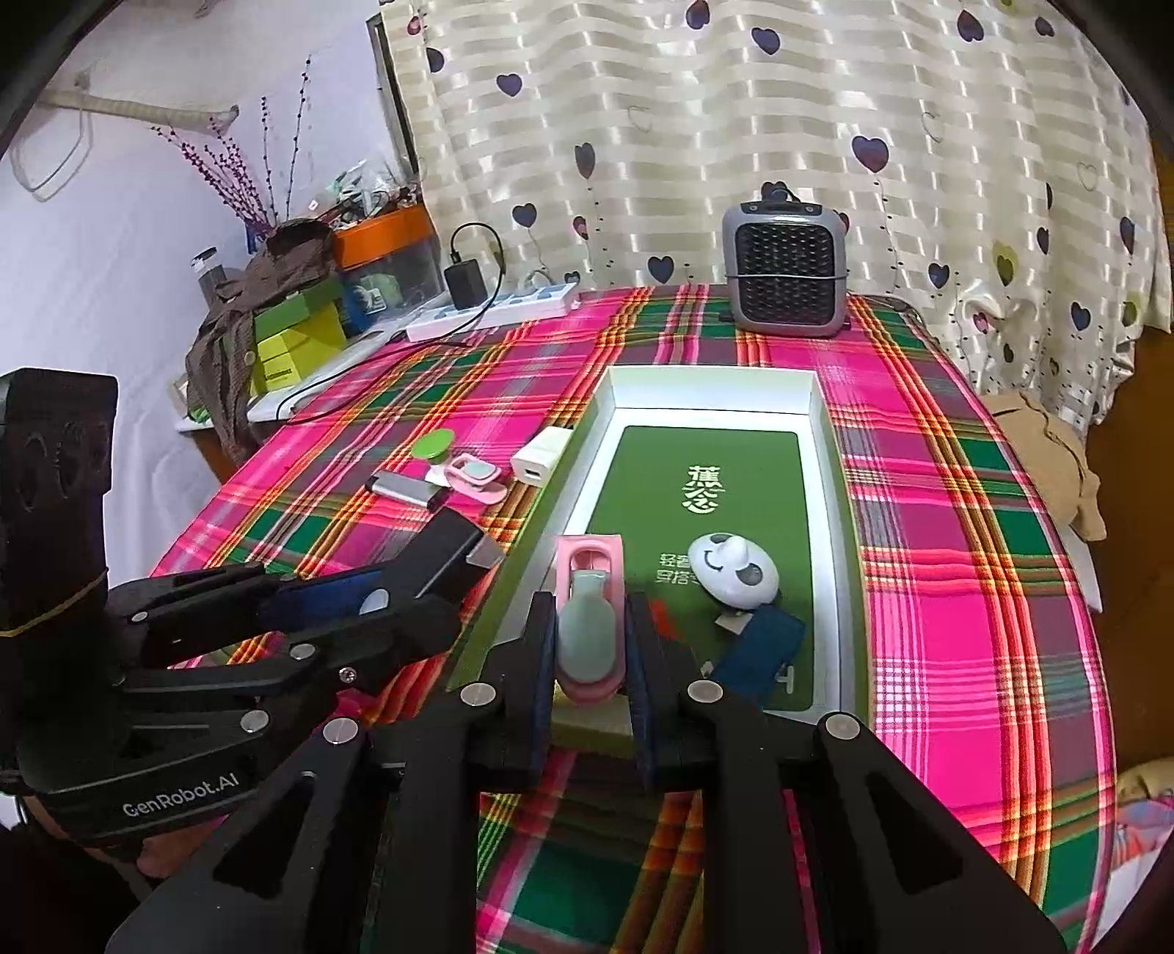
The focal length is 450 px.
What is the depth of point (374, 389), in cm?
49.7
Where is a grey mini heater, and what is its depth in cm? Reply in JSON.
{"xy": [784, 246], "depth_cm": 33.4}
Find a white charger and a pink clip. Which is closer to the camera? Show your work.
White charger: at (536, 461), depth ~ 27.3 cm
Pink clip: at (572, 551), depth ~ 12.3 cm
Depths: 12.3 < 27.3
Answer: pink clip
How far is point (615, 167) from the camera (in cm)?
57.4
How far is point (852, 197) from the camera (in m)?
0.496
